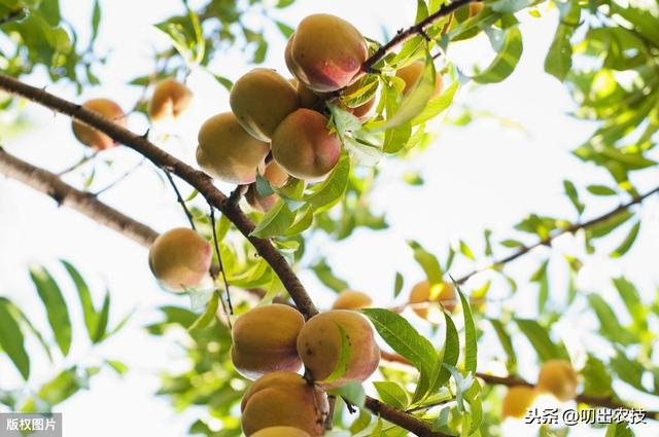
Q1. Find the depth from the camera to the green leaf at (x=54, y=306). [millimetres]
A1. 1232

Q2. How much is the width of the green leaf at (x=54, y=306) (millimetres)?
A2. 24

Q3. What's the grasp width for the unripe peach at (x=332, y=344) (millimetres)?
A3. 59

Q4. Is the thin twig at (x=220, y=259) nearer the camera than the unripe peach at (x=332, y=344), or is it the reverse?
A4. unripe peach

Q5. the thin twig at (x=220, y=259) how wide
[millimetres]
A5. 4

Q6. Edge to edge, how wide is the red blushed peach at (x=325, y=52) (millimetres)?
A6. 60

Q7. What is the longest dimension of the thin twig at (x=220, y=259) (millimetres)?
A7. 95

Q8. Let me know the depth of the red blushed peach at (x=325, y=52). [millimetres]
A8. 798

